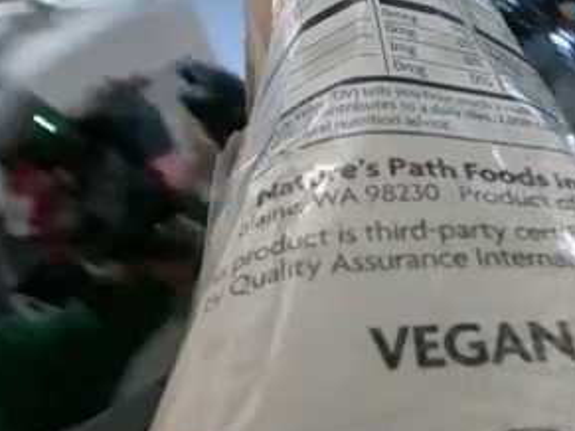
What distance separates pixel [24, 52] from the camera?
It's about 175.7 inches away.
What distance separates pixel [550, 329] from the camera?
It's about 2.4 inches away.
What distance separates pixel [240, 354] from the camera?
It's about 2.6 inches away.
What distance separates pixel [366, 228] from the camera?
It's about 2.8 inches away.
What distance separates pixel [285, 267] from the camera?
It's about 2.8 inches away.
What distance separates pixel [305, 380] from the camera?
It's about 2.4 inches away.
